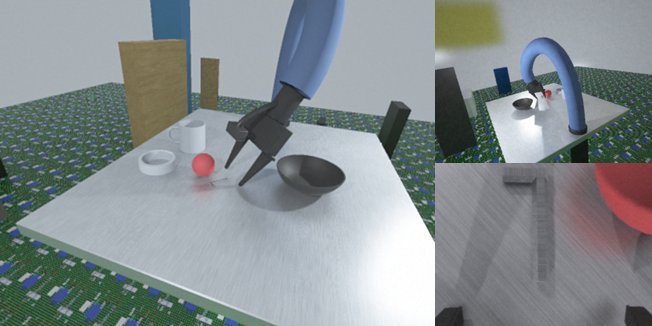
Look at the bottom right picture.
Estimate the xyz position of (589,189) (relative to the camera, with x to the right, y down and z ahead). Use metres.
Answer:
(0.021, -0.025, 0.126)

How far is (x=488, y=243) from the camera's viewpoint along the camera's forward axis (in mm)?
117

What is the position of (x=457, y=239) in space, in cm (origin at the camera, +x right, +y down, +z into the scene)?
(-3.6, -0.2, 11.5)

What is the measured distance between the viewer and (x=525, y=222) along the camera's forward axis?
0.394ft

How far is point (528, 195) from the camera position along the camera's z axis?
122 millimetres

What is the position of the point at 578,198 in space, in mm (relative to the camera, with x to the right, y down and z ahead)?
(16, -21, 125)

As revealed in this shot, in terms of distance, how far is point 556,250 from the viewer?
12.0cm

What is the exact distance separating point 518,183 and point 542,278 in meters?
0.04

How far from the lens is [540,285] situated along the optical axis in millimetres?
117

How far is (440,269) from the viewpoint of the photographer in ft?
0.37

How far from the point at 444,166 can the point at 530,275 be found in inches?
2.36

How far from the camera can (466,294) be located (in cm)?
11.3

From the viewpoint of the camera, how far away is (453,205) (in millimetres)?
117

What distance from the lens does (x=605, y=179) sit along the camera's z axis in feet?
0.32
